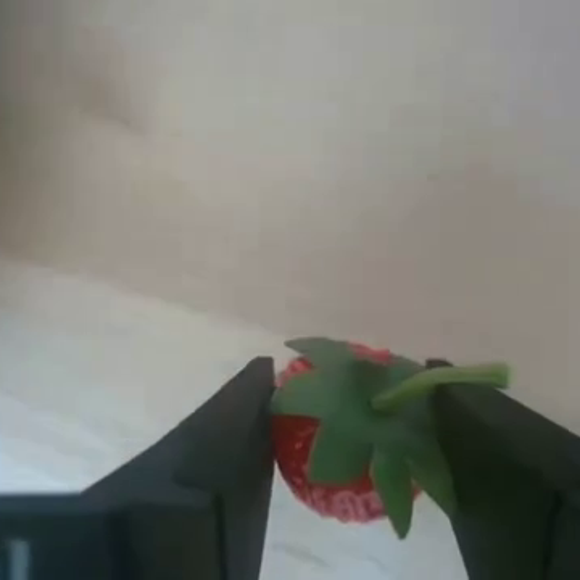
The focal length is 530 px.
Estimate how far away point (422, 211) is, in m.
0.137
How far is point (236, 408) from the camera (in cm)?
7.7
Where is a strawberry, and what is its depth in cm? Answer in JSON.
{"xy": [360, 456], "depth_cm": 9.2}
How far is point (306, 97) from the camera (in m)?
0.139
